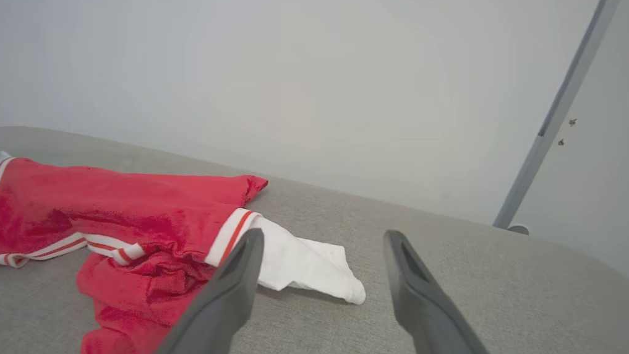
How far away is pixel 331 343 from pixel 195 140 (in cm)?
54.1

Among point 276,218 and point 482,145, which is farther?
point 482,145

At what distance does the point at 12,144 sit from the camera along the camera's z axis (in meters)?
0.445

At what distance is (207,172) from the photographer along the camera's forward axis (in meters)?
0.431

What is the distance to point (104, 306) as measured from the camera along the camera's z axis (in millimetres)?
211

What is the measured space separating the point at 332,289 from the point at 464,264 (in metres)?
0.167

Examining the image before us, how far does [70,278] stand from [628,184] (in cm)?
81.1

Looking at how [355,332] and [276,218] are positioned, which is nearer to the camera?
[355,332]

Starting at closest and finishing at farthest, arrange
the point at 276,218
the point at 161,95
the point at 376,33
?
the point at 276,218 < the point at 376,33 < the point at 161,95

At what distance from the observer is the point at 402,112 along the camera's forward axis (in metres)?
0.520

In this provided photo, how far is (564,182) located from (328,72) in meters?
0.479

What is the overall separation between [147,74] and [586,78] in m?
0.778

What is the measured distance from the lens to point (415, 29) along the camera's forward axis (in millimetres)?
462

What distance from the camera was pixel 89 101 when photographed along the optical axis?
680mm

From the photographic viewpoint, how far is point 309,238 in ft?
1.077

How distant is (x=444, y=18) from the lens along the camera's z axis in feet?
1.466

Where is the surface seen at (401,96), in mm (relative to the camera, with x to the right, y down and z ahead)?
(143, -133, 510)

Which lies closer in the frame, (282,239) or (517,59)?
(282,239)

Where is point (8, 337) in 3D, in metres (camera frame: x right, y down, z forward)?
(-0.218, 0.114, 0.206)

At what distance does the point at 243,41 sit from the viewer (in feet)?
1.760

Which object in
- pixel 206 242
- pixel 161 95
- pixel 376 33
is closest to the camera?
pixel 206 242

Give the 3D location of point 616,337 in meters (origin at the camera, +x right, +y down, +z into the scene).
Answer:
(0.280, 0.148, 0.262)

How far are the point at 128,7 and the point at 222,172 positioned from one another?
391mm
